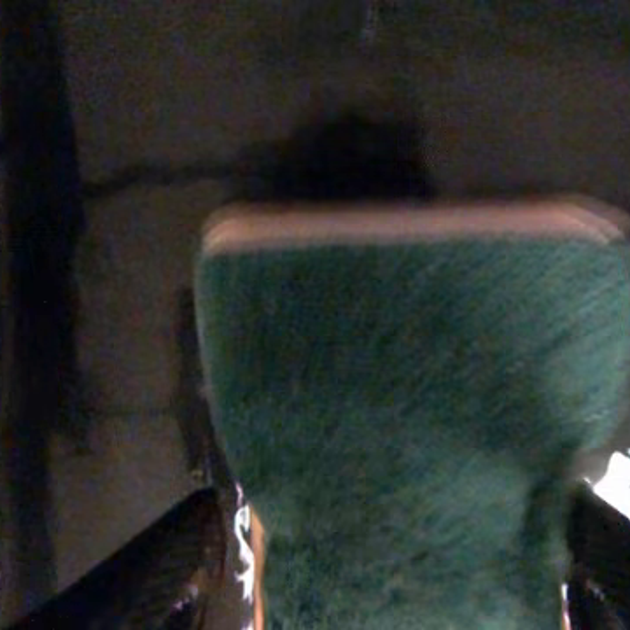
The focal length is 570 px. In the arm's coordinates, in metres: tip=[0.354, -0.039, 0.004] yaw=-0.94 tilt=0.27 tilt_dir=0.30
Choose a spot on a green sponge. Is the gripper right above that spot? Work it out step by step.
Green sponge: at (429, 385)
Where the gripper would land: (391, 517)
Gap right in the picture ≈ 0.006 m
Gap up in the picture ≈ 0.024 m
Picture right, in the arm's axes = (cos(yaw), sin(yaw)) = (cos(-0.94), sin(-0.94)) = (0.590, -0.808)
Picture up, in the arm's axes = (-sin(yaw), cos(yaw)) = (0.808, 0.590)
Move = gap right × picture right + gap up × picture up = 0.006 × (0.590, -0.808) + 0.024 × (0.808, 0.590) = (0.023, 0.009) m
Goal = tip + move = (0.354, -0.039) + (0.023, 0.009) = (0.377, -0.030) m
Distance to move = √(0.023² + 0.009²) = 0.025 m
Lined up (within 0.02 m)? 0.025 ≥ 0.02, so no
